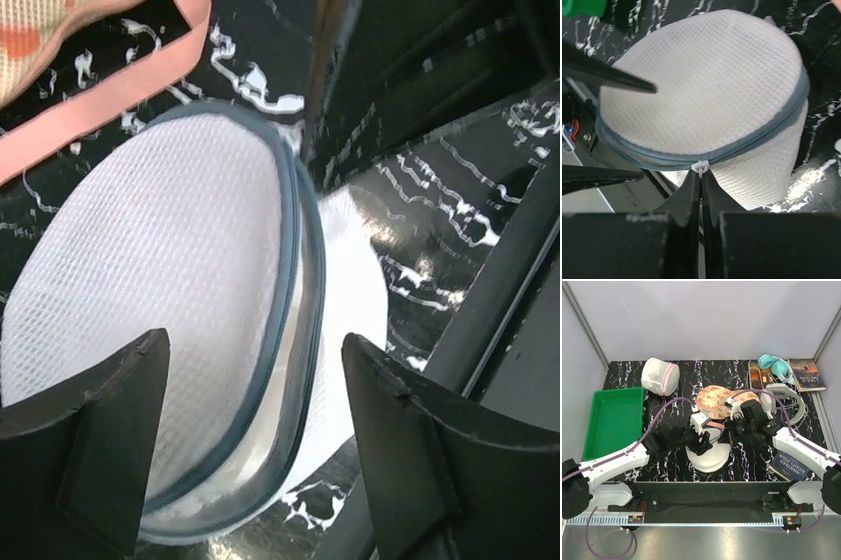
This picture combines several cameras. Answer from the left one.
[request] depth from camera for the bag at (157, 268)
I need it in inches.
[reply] about 6.6 in
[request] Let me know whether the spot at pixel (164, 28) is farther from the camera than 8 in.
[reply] yes
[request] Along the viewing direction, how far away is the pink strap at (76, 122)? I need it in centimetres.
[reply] about 26.7 cm
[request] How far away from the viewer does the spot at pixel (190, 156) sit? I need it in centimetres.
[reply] about 17.4 cm
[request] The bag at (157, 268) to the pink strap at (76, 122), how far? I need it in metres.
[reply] about 0.154 m
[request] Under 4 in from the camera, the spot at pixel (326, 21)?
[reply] no
